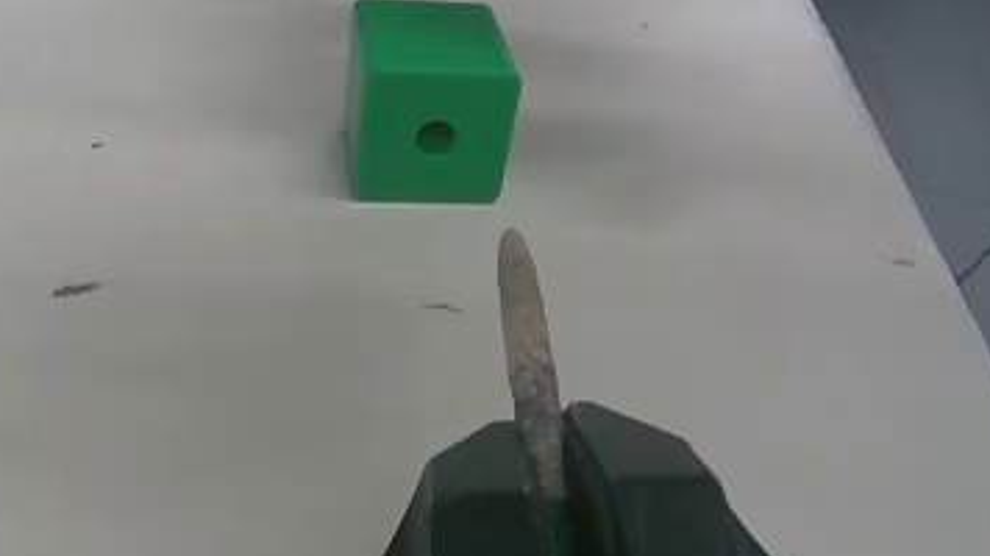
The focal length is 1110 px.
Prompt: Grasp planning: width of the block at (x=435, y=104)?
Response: 31 mm.

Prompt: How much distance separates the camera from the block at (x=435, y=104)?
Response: 199 mm.

